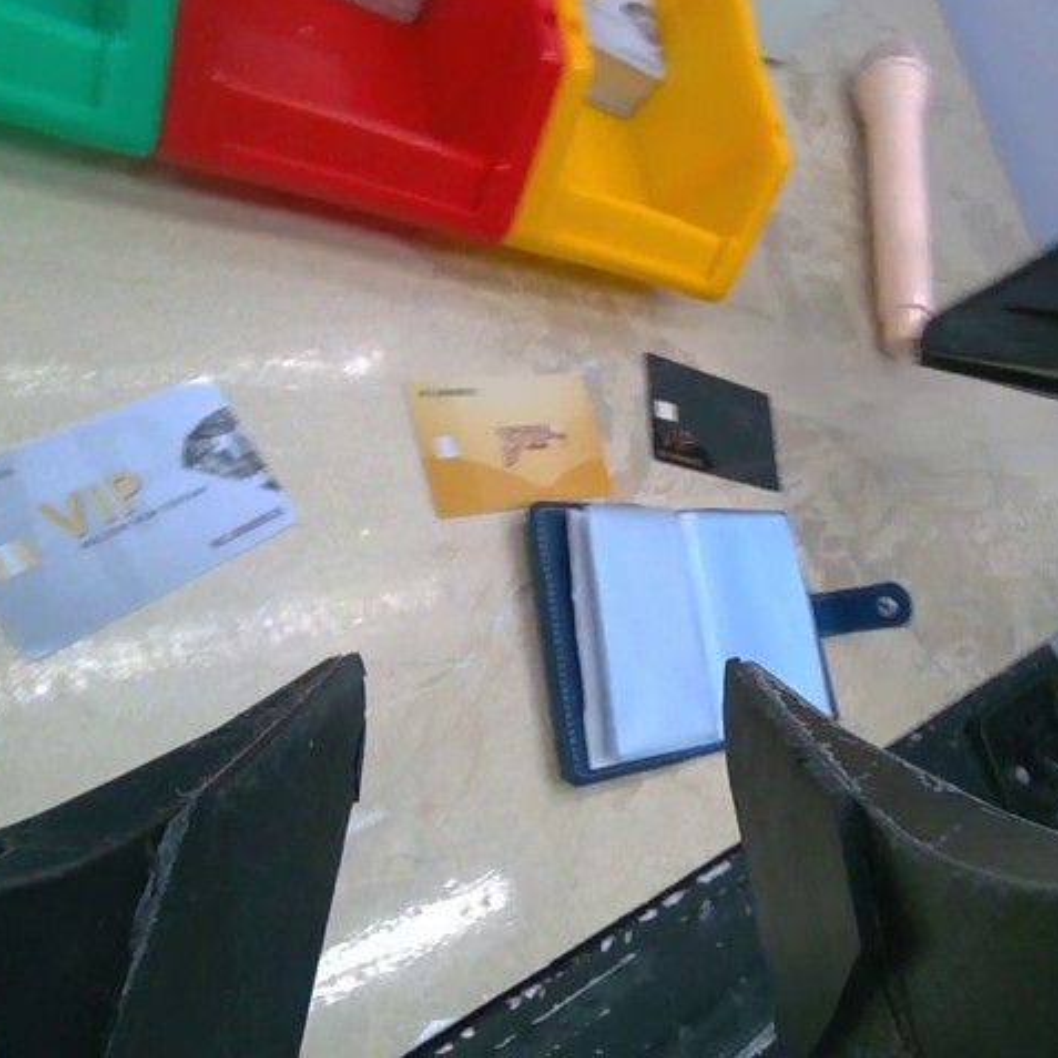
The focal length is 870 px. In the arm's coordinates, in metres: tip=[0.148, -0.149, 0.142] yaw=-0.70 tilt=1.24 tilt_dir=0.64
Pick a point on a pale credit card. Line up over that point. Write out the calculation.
Pale credit card: pixel (69, 526)
Spot straight below the gripper: (292, 736)
Offset right in the image ≈ -0.067 m
Offset up in the image ≈ 0.052 m
Image right, in the arm's axes = (cos(yaw), sin(yaw)) = (cos(-0.70), sin(-0.70)) = (0.765, -0.644)
Image up, in the arm's axes = (-sin(yaw), cos(yaw)) = (0.644, 0.765)
Move = offset right * image right + offset up * image up = -0.067 * (0.765, -0.644) + 0.052 * (0.644, 0.765) = (-0.018, 0.083) m
Target = tip + move = (0.148, -0.149) + (-0.018, 0.083) = (0.130, -0.066) m
Length of the move = sqrt((-0.018)^2 + 0.083^2) = 0.085 m
Already lined up (within 0.02 m)? 0.085 >= 0.02, so no
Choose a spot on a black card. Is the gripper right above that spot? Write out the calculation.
Black card: pixel (710, 424)
Spot straight below the gripper: (292, 736)
Offset right in the image ≈ 0.182 m
Offset up in the image ≈ 0.155 m
Image right, in the arm's axes = (cos(yaw), sin(yaw)) = (cos(-0.70), sin(-0.70)) = (0.765, -0.644)
Image up, in the arm's axes = (-sin(yaw), cos(yaw)) = (0.644, 0.765)
Move = offset right * image right + offset up * image up = 0.182 * (0.765, -0.644) + 0.155 * (0.644, 0.765) = (0.239, 0.001) m
Target = tip + move = (0.148, -0.149) + (0.239, 0.001) = (0.387, -0.148) m
Length of the move = sqrt(0.239^2 + 0.001^2) = 0.239 m
Lined up (within 0.02 m)? 0.239 >= 0.02, so no
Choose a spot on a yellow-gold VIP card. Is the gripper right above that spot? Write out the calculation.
Yellow-gold VIP card: pixel (509, 442)
Spot straight below the gripper: (292, 736)
Offset right in the image ≈ 0.072 m
Offset up in the image ≈ 0.115 m
Image right, in the arm's axes = (cos(yaw), sin(yaw)) = (cos(-0.70), sin(-0.70)) = (0.765, -0.644)
Image up, in the arm's axes = (-sin(yaw), cos(yaw)) = (0.644, 0.765)
Move = offset right * image right + offset up * image up = 0.072 * (0.765, -0.644) + 0.115 * (0.644, 0.765) = (0.129, 0.042) m
Target = tip + move = (0.148, -0.149) + (0.129, 0.042) = (0.277, -0.107) m
Length of the move = sqrt(0.129^2 + 0.042^2) = 0.136 m
Lined up (within 0.02 m)? 0.136 >= 0.02, so no
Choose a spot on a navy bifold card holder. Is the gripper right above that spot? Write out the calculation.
Navy bifold card holder: pixel (881, 604)
Spot straight below the gripper: (292, 736)
Offset right in the image ≈ 0.252 m
Offset up in the image ≈ 0.071 m
Image right, in the arm's axes = (cos(yaw), sin(yaw)) = (cos(-0.70), sin(-0.70)) = (0.765, -0.644)
Image up, in the arm's axes = (-sin(yaw), cos(yaw)) = (0.644, 0.765)
Move = offset right * image right + offset up * image up = 0.252 * (0.765, -0.644) + 0.071 * (0.644, 0.765) = (0.239, -0.108) m
Target = tip + move = (0.148, -0.149) + (0.239, -0.108) = (0.387, -0.257) m
Length of the move = sqrt(0.239^2 + (-0.108)^2) = 0.262 m
Lined up (within 0.02 m)? 0.262 >= 0.02, so no
